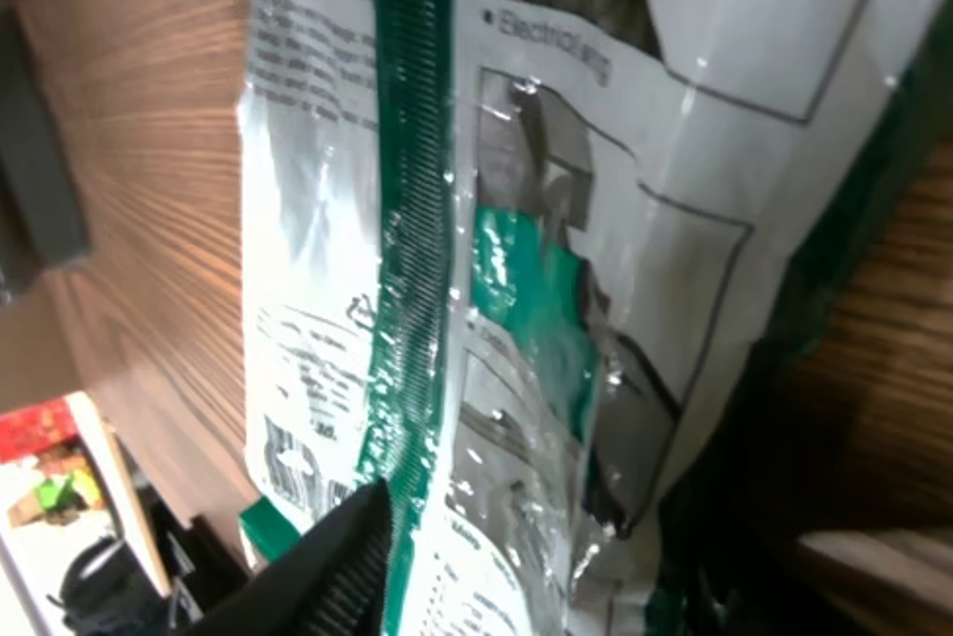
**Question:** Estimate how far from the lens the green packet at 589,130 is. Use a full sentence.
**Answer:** The green packet at 589,130 is at a depth of 6.8 centimeters.

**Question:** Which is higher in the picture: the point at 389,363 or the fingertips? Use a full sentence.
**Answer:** The point at 389,363 is higher in the picture.

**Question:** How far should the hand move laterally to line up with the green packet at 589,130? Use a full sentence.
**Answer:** Taken left-right from the claw, the green packet at 589,130 is located 0.6 centimeters right.

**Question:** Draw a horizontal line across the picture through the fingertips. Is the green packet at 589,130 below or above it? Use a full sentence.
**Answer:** The green packet at 589,130 appears above the fingertips in the picture.

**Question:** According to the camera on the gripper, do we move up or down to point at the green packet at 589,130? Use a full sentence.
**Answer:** As shown by the wrist cam, the gripper reaches the green packet at 589,130 in aim by moving up.

